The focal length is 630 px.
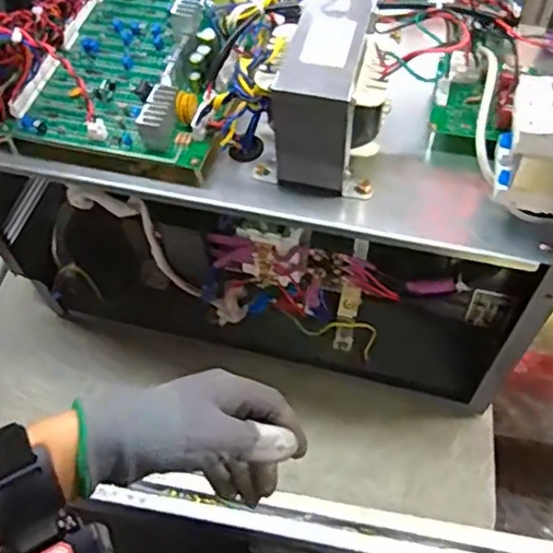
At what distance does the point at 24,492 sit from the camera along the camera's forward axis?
357 mm

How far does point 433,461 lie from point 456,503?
41 millimetres

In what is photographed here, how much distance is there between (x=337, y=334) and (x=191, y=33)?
0.38 m

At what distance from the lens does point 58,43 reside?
1.766 feet

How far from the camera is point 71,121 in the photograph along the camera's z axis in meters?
0.51

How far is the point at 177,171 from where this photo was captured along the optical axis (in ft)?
1.65

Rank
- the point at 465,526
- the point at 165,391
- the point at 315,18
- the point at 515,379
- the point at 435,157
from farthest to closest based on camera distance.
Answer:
1. the point at 515,379
2. the point at 465,526
3. the point at 435,157
4. the point at 315,18
5. the point at 165,391

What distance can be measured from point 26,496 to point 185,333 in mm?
410

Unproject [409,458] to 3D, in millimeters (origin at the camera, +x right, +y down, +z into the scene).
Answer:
(135, 182, 679)

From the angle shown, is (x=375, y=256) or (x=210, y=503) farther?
(x=210, y=503)

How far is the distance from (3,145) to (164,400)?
0.907ft

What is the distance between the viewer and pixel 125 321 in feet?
2.53

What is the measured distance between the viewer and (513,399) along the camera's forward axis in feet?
2.94

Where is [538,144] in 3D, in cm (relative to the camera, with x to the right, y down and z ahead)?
(16.2, -8.2, 38.5)

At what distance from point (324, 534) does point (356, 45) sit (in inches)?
18.72

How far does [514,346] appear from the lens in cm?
54.4

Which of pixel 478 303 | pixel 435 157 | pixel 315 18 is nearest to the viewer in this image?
pixel 315 18

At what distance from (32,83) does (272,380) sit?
0.40 metres

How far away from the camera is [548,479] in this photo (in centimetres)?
136.9

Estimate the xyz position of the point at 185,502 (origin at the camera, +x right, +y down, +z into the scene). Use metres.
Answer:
(-0.093, 0.224, 0.673)

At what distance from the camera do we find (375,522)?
65.6 cm

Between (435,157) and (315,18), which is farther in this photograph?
(435,157)

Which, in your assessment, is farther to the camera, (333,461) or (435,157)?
(333,461)
